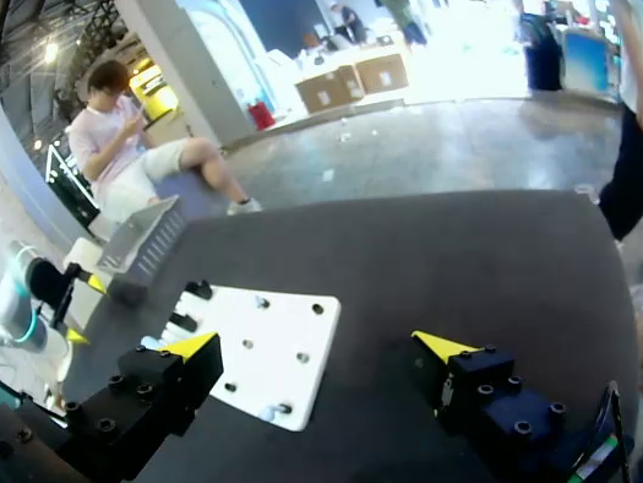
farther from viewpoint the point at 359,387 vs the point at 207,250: The point at 207,250.
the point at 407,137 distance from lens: 75 inches.
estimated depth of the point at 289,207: 19 inches.
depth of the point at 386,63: 94 inches.
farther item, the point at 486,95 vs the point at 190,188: The point at 486,95.
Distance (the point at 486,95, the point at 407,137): 44 inches.
